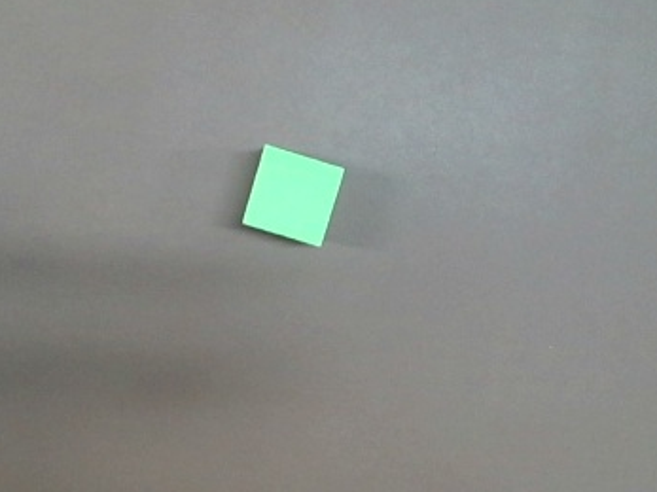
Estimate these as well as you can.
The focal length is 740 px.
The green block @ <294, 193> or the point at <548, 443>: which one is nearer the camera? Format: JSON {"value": "green block @ <294, 193>"}
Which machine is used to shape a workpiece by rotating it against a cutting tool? A lathe.
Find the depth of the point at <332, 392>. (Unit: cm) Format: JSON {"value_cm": 61}
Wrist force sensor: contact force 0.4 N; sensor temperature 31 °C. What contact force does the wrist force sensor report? The reported contact force is 0.4 N.
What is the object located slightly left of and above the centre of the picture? It is a block with a square face.
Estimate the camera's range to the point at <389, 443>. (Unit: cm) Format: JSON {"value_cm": 62}
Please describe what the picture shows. The picture shows a single light green, square-faced block resting at a slight angle on a plain grey surface with soft shadows.
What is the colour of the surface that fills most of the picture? The surface is grey.
